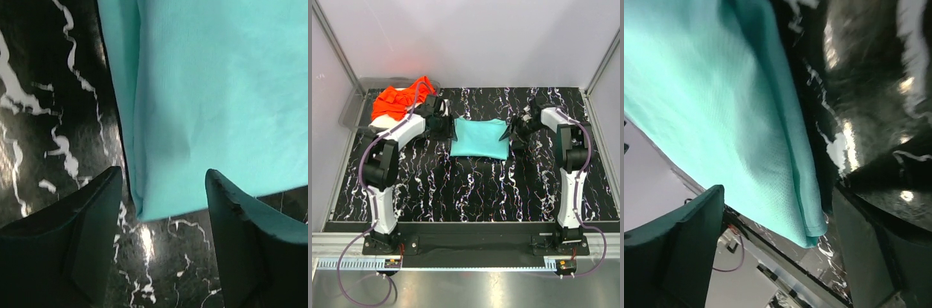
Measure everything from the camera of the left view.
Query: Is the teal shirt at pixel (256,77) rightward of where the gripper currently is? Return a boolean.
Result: True
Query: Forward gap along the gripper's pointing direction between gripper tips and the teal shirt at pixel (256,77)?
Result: 7.0 centimetres.
